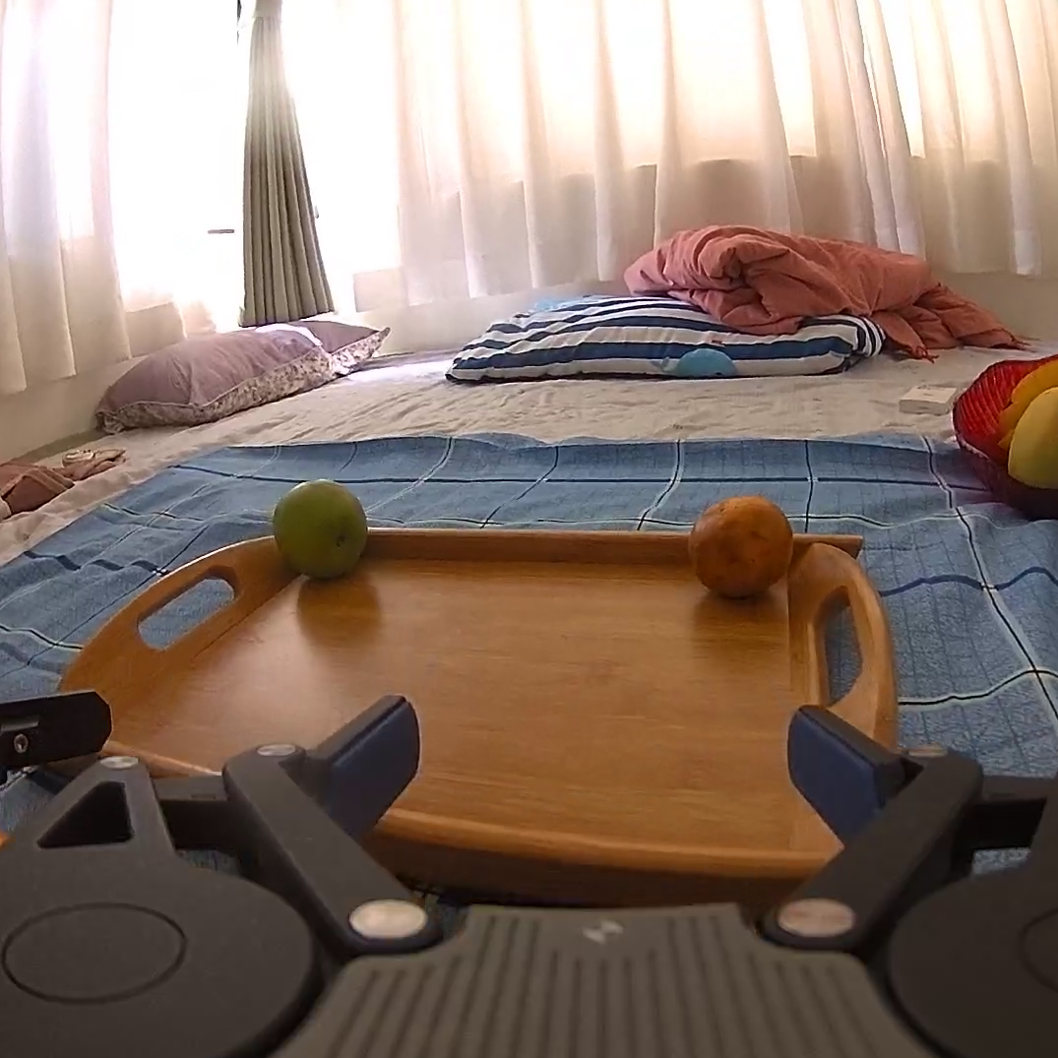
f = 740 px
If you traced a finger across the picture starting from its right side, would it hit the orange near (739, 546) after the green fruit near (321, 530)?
no
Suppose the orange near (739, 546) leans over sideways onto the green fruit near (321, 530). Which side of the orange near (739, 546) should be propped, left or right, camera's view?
left
